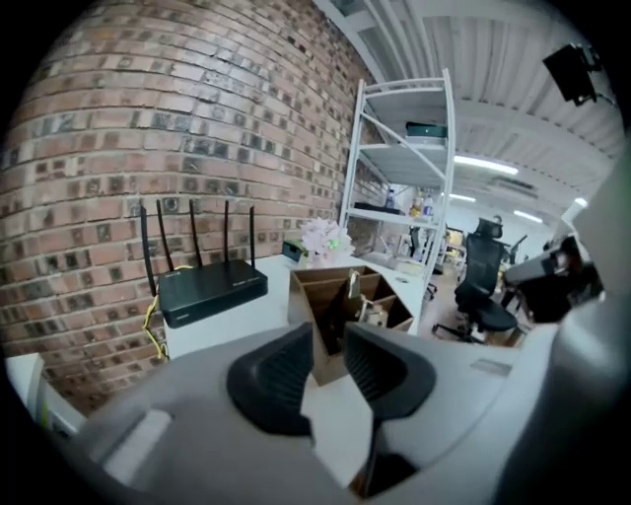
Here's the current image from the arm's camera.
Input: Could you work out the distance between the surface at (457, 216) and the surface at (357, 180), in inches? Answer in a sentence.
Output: The surface at (457, 216) and the surface at (357, 180) sit about 213.9 inches from each other.
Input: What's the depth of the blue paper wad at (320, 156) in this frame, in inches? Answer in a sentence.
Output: I don't see any blue paper wad in this image.
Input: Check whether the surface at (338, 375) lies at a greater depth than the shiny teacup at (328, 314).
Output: No shiny teacup in view, so I can't say.
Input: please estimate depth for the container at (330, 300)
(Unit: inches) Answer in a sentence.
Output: The distance from the camera to the container at (330, 300) is 10.4 inches.
